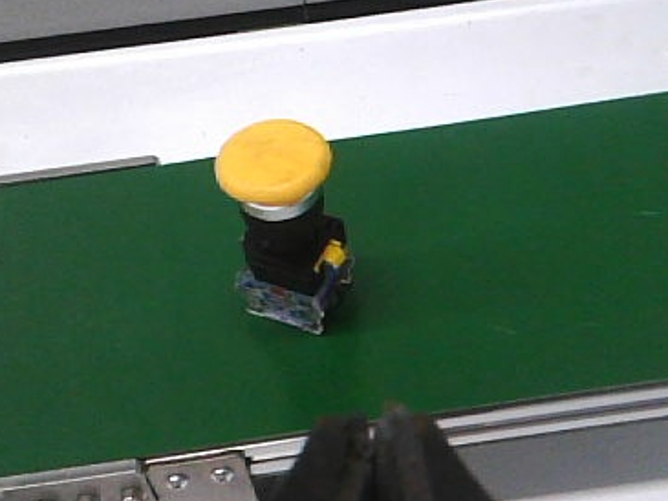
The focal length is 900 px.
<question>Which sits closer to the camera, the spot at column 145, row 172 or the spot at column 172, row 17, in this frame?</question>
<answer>spot at column 145, row 172</answer>
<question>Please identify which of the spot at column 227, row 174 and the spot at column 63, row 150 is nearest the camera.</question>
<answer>spot at column 227, row 174</answer>
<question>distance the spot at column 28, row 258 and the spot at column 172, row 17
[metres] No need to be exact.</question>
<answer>0.26</answer>
